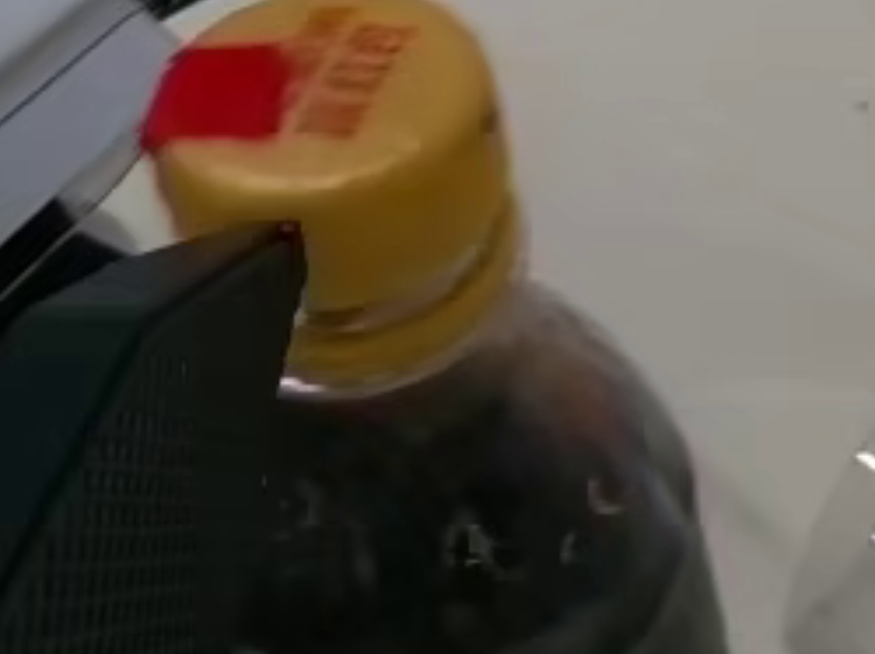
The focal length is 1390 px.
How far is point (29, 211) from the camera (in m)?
0.146
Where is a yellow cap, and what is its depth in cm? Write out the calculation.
Pixel: (383, 159)
Opposite edges: (173, 216), (506, 149)
Apparent span = sqrt((506 - 173)^2 + (216 - 149)^2) = 340 px
Real span ≈ 2.8 cm
Distance from the camera = focal length * real span / apparent span = 1390 * 2.8 / 340 = 11.4 cm
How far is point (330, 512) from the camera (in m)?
0.131
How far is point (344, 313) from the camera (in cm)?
11.7
